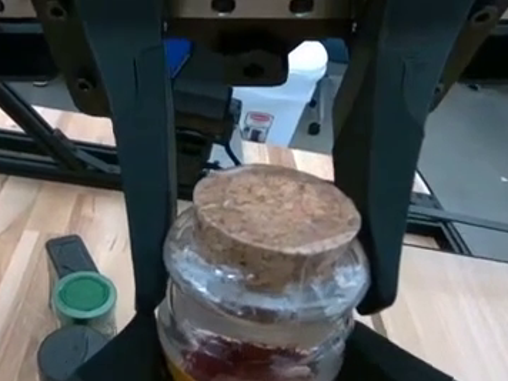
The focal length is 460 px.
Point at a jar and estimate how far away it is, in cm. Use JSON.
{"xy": [263, 253], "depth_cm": 7.5}
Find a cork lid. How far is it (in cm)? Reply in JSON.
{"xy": [276, 217], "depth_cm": 8.2}
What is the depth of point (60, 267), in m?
0.377
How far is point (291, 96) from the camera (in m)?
1.637
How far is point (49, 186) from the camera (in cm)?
58.2
